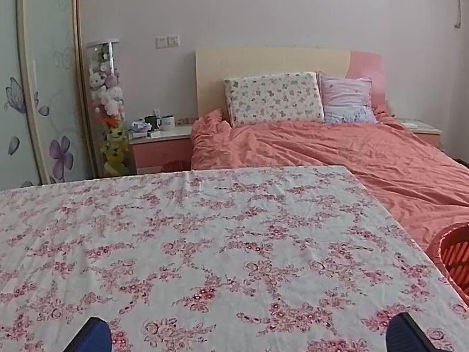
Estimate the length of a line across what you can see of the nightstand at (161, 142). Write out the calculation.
True size ≈ 23.0 cm
Endpoints: (158, 130), (166, 163)
Apparent size = √((166 − 158)² + (163 − 130)²) = 34 px
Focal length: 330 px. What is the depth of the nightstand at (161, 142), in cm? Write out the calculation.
Depth = focal length × true size / apparent size = 330 × 23.0 / 34 = 223.2 cm
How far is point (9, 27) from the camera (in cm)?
111.6
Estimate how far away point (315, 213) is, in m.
0.512
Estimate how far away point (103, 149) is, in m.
2.231
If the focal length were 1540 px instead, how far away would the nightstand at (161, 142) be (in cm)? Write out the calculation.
Depth = focal length × true size / apparent size = 1540 × 23.0 / 34 = 1041.8 cm
